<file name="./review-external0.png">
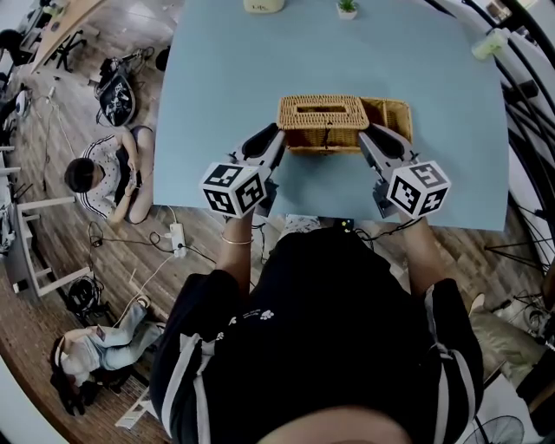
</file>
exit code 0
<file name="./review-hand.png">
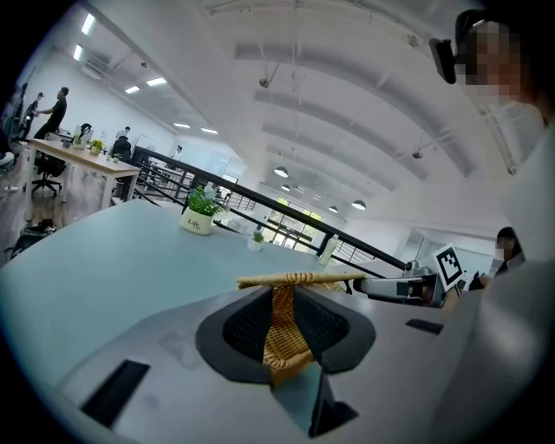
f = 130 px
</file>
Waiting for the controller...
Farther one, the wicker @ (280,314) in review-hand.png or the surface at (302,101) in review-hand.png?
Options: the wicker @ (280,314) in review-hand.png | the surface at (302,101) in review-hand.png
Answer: the surface at (302,101) in review-hand.png
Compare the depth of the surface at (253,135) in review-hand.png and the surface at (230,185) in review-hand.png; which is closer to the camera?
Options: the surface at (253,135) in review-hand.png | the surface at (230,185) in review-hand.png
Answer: the surface at (230,185) in review-hand.png
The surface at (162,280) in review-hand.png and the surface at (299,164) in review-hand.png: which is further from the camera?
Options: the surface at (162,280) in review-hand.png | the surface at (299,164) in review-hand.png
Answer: the surface at (299,164) in review-hand.png
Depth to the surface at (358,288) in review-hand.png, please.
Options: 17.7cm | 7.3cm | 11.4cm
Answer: 17.7cm
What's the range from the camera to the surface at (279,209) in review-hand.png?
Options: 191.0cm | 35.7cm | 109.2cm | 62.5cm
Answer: 109.2cm
